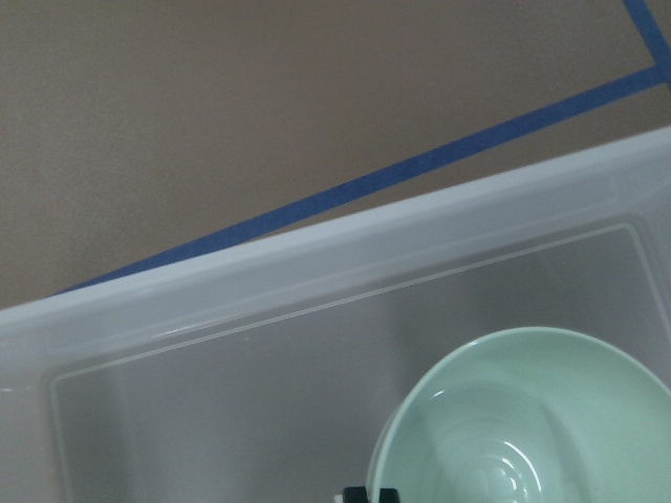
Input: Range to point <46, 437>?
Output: 0.230 meters
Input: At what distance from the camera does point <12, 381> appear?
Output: 0.230 meters
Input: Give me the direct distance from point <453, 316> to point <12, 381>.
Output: 0.210 meters
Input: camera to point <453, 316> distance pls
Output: 0.226 meters
